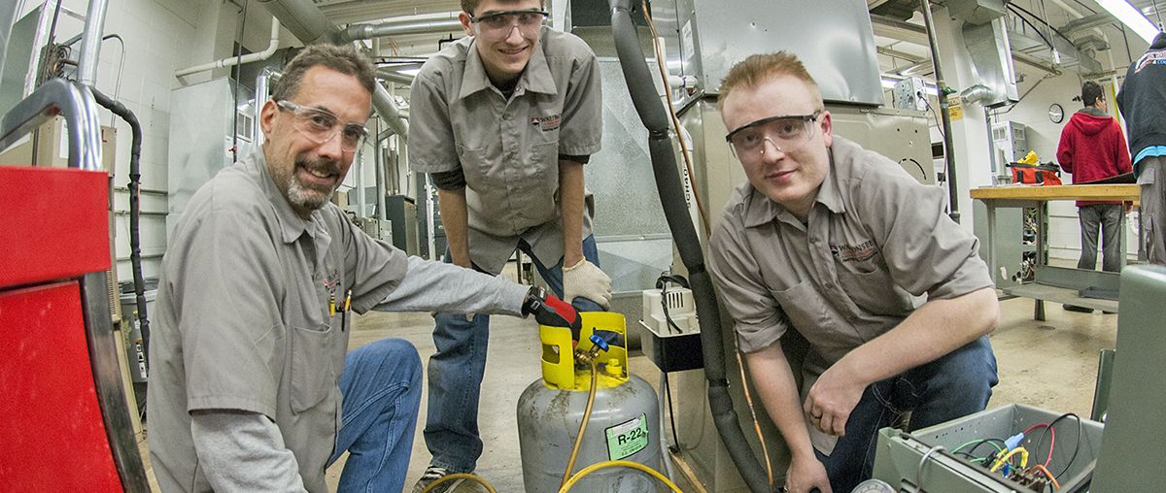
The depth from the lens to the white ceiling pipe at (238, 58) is 119.2 inches.
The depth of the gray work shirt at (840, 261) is 42.3 inches.
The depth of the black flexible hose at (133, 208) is 67.8 inches.
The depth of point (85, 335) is 25.0 inches.
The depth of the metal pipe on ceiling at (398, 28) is 151.1 inches.
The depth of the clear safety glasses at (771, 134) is 41.0 inches.
